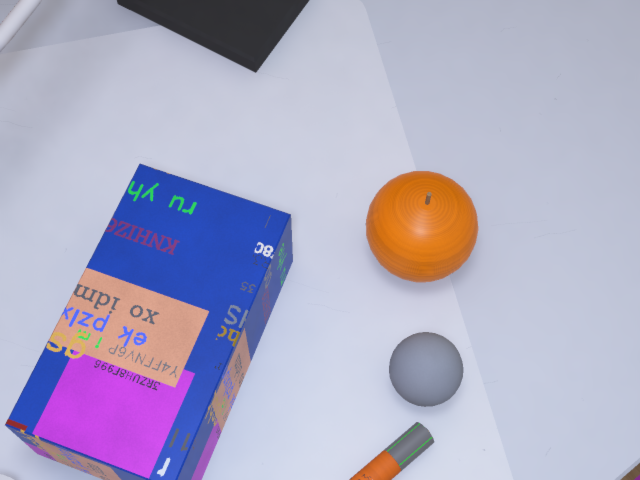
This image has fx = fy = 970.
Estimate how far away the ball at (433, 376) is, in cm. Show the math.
True size ≈ 3.9 cm
Opposite edges: (400, 343), (452, 395)
Size in the image = √((452 - 400)² + (395 - 343)²) = 74 px
Depth = focal length · true size / size in the image = 970 · 3.9 / 74 = 51.1 cm
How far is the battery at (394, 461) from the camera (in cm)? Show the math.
True size ≈ 1.4 cm
Opposite edges: (384, 449), (401, 470)
Size in the image = √((401 - 384)² + (470 - 449)²) = 27 px
Depth = focal length · true size / size in the image = 970 · 1.4 / 27 = 50.3 cm
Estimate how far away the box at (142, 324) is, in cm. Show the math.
True size ≈ 10.2 cm
Opposite edges: (72, 295), (247, 369)
Size in the image = √((247 - 72)² + (369 - 295)²) = 190 px
Depth = focal length · true size / size in the image = 970 · 10.2 / 190 = 52.1 cm
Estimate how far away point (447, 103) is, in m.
0.621
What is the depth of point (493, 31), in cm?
64.5
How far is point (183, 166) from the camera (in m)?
0.598
